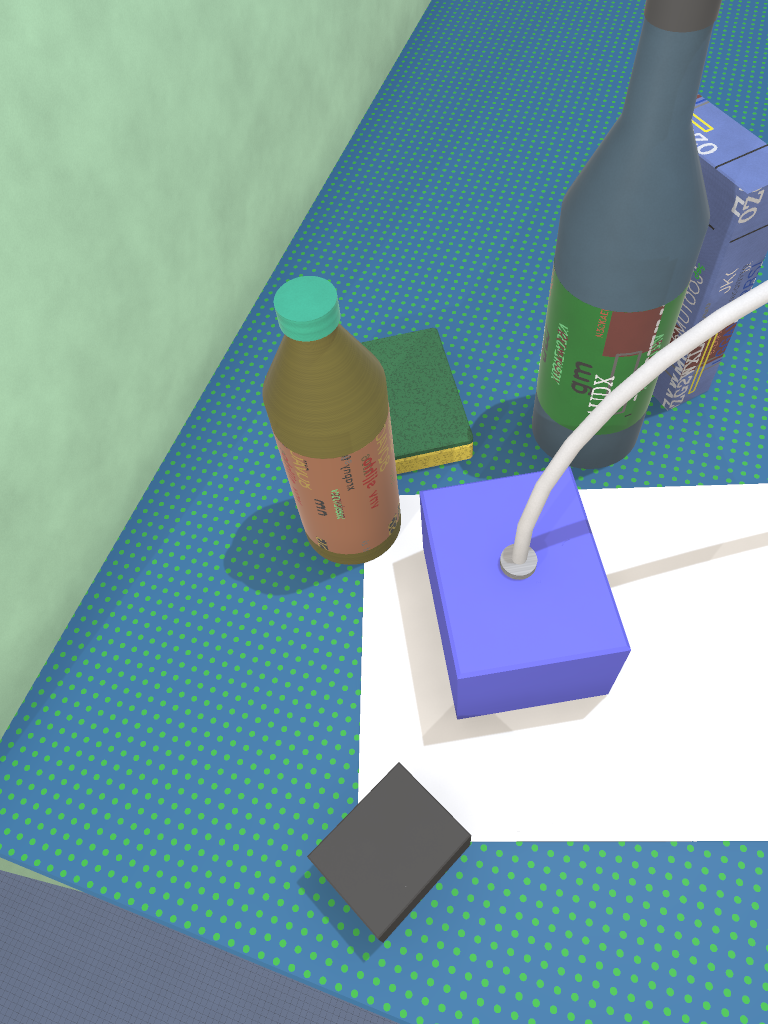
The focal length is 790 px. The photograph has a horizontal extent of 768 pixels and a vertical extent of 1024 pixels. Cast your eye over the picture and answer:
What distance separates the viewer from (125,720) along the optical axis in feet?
1.59

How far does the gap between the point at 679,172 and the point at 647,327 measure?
8.7 centimetres

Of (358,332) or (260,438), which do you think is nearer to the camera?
(260,438)

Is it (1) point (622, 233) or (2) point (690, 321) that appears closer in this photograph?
(1) point (622, 233)

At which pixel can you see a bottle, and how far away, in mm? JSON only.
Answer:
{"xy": [332, 426], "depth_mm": 402}

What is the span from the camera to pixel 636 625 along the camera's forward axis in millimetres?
490

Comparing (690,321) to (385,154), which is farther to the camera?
(385,154)

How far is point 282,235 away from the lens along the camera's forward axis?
26.90 inches

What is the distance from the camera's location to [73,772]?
469 millimetres

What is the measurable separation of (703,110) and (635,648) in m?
0.32

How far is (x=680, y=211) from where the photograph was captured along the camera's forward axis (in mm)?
384

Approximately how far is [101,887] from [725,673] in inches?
14.90

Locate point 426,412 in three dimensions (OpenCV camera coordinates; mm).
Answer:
(30, -71, 559)

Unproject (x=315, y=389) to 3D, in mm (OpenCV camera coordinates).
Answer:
(-34, -61, 391)

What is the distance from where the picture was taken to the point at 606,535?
52.4 centimetres

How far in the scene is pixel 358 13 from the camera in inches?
28.34

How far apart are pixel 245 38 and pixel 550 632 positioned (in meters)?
0.46

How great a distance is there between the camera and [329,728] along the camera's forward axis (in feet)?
1.55
